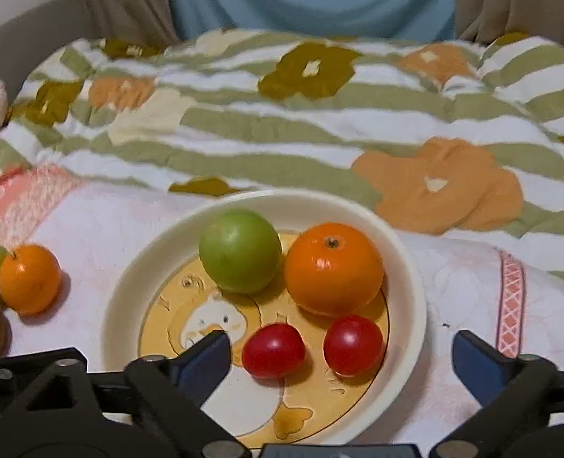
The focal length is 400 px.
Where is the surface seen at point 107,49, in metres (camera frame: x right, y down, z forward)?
(-0.690, -0.683, 1.315)

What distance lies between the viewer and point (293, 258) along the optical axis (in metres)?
0.231

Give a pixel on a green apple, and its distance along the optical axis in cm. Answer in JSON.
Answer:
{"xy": [240, 251], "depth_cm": 23.9}

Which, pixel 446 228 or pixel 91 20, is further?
pixel 91 20

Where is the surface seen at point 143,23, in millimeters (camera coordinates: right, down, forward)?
(-599, -847, 1424)

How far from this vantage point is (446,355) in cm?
20.7

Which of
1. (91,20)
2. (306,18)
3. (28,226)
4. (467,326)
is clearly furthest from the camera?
(91,20)

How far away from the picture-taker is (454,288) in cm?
23.9

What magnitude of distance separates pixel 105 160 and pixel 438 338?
0.865 m

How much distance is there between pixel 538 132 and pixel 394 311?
0.578 metres

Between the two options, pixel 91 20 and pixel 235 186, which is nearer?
pixel 235 186

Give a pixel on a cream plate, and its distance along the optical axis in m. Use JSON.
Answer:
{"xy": [119, 318], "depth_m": 0.241}

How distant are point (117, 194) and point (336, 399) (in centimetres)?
31.6

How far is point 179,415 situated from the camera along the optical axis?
70mm

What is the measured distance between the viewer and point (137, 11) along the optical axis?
1.383 m

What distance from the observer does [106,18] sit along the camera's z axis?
1.459 meters

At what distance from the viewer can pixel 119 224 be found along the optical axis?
1.167 ft

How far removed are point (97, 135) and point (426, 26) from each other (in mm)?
1118

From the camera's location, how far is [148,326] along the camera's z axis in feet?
0.838
